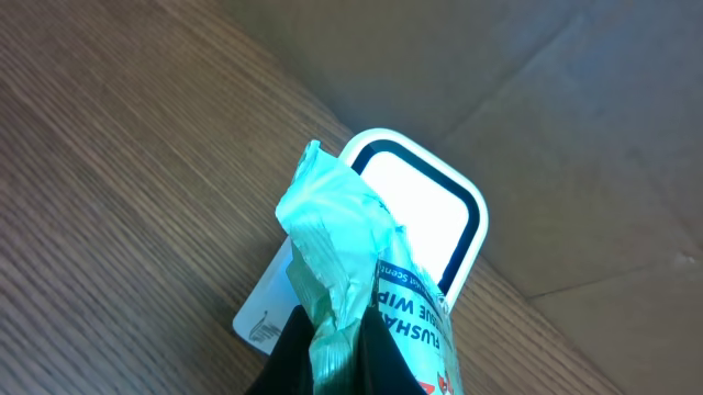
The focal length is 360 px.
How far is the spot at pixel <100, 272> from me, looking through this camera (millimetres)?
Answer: 184 millimetres
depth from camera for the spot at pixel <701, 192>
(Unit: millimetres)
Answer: 177 millimetres
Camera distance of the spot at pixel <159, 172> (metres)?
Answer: 0.218 metres
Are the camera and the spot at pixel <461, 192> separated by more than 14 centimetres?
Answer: yes
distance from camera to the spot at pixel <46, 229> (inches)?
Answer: 7.2 inches
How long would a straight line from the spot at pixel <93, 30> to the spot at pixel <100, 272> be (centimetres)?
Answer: 17.3 centimetres
